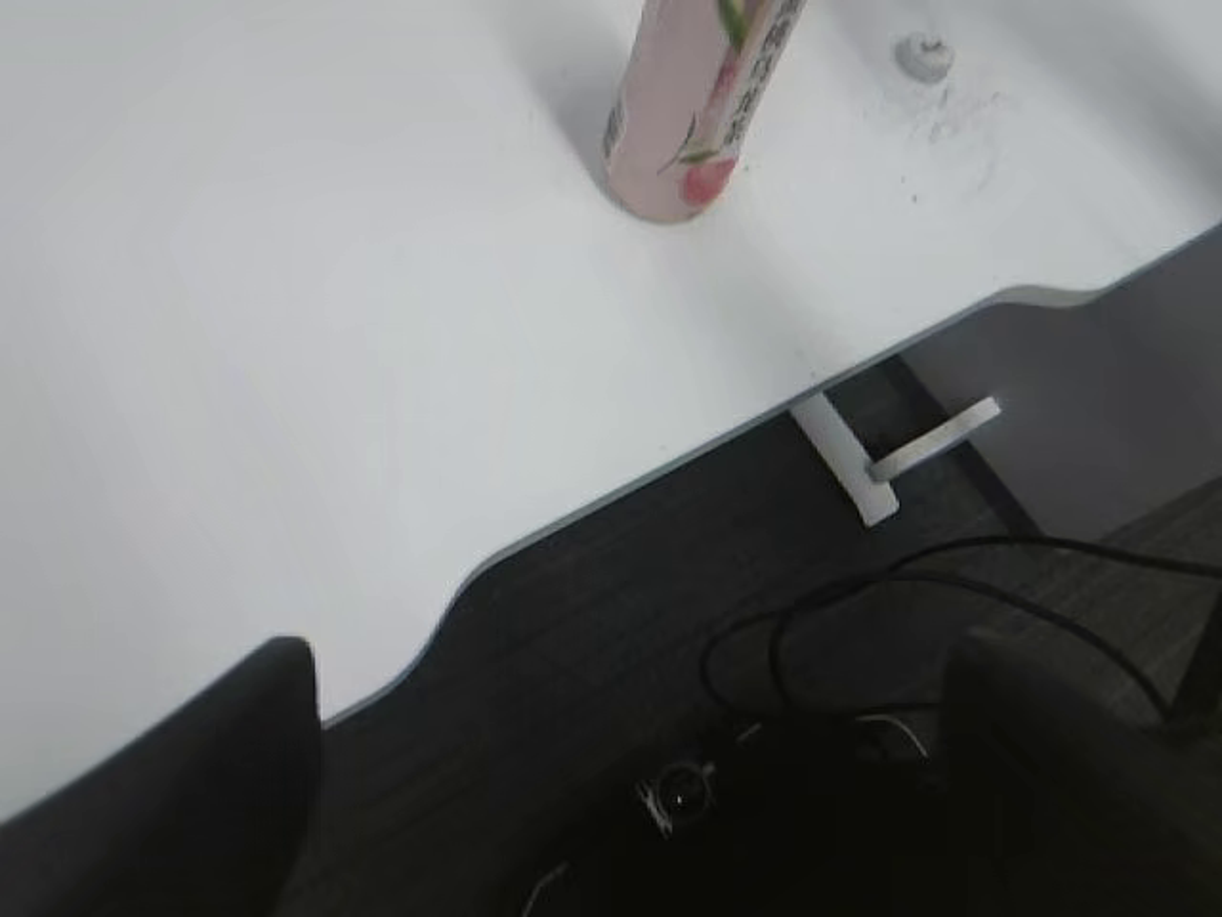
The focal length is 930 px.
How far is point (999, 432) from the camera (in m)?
0.999
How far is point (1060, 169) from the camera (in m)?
0.409
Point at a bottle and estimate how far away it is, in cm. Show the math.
Pixel: (701, 65)
Edge pixels: (629, 68), (750, 120)
Span in pixels = sqrt((750 - 629)^2 + (120 - 68)^2) = 132 px
Actual span: about 4.5 cm
Depth = focal length * actual span / span in pixels = 930 * 4.5 / 132 = 31.7 cm
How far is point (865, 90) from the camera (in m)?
0.411
